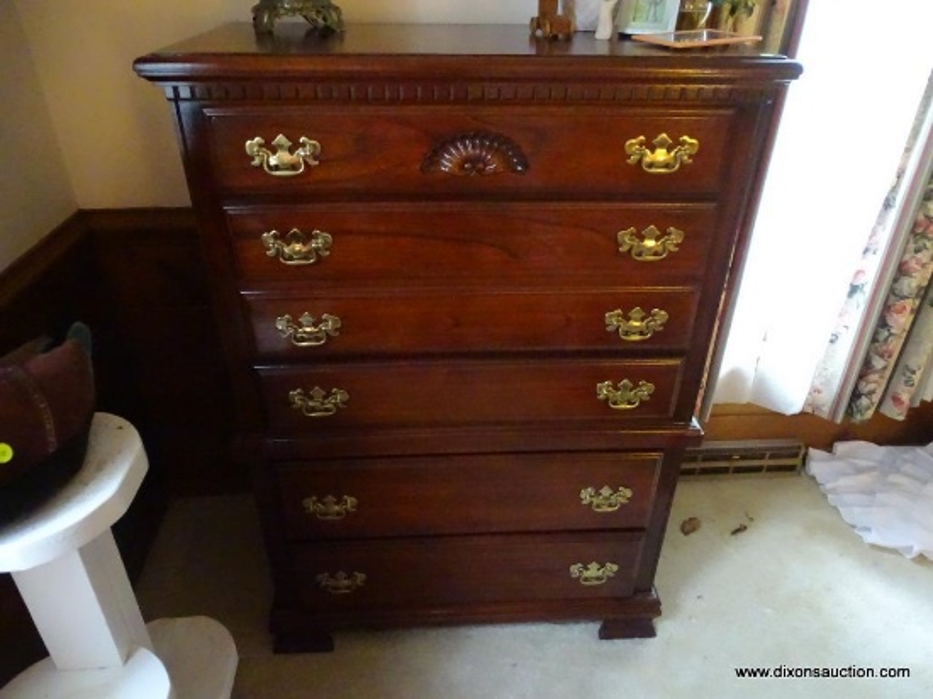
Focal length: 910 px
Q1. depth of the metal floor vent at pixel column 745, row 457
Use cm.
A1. 244.4 cm

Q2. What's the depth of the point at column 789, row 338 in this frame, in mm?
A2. 2166 mm

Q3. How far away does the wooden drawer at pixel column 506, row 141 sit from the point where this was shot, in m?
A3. 1.393 m

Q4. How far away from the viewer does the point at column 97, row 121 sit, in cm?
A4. 183.9 cm

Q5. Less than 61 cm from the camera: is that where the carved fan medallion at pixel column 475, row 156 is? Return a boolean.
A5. false

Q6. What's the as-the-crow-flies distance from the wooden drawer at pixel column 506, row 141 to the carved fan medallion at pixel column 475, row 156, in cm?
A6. 5.2 cm

